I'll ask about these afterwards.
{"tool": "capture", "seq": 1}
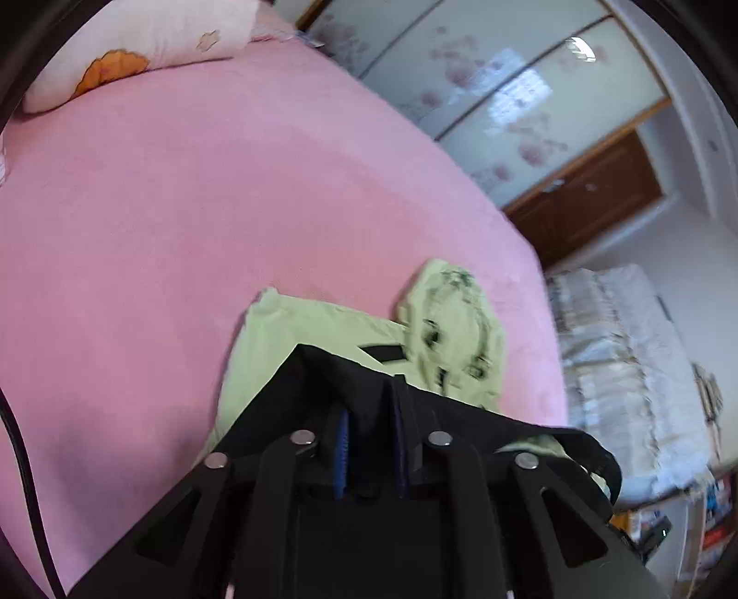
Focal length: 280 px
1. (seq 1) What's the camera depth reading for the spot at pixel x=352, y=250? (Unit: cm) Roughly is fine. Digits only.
46
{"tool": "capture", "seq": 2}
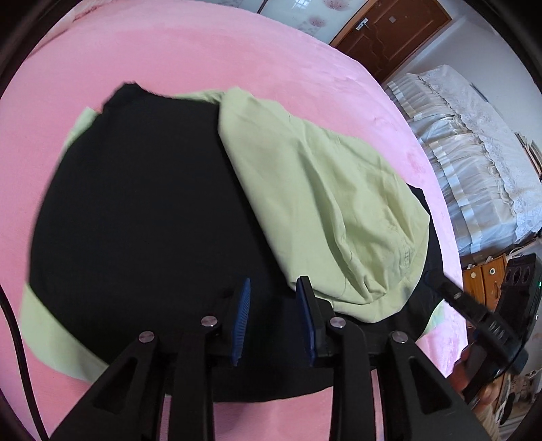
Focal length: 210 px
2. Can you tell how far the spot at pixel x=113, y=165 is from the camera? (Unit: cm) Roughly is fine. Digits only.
13
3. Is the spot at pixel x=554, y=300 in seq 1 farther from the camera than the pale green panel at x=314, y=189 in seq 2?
Yes
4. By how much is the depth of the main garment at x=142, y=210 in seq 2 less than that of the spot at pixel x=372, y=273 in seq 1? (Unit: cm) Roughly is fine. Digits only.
33
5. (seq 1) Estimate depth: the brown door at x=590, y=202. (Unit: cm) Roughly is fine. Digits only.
199
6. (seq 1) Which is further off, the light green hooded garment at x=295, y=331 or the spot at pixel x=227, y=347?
light green hooded garment at x=295, y=331
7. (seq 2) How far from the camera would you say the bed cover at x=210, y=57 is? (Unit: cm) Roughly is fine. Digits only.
29
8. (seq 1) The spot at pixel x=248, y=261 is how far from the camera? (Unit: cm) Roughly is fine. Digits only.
33
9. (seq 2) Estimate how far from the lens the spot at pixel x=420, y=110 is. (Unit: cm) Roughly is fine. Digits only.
102
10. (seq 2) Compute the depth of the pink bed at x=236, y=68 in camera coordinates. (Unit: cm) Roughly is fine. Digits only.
30
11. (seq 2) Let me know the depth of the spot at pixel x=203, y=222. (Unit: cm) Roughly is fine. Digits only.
15
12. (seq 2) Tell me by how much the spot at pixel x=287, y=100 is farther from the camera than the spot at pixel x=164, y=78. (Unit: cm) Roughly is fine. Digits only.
9
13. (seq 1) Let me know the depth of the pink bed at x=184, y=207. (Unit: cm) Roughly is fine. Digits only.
29
